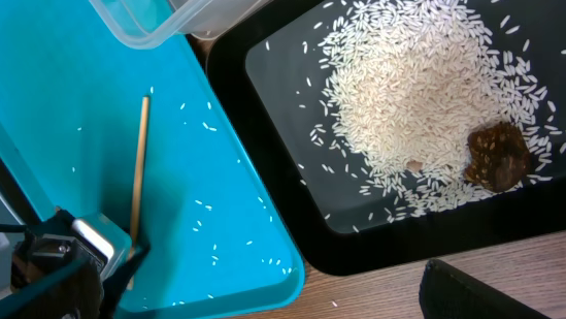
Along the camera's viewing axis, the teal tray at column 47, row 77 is 340 mm out.
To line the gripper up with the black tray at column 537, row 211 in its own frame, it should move 174 mm to the right and 48 mm down.
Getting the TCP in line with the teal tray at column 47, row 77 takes 218 mm to the left and 0 mm up.
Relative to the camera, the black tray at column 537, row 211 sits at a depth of 208 mm.
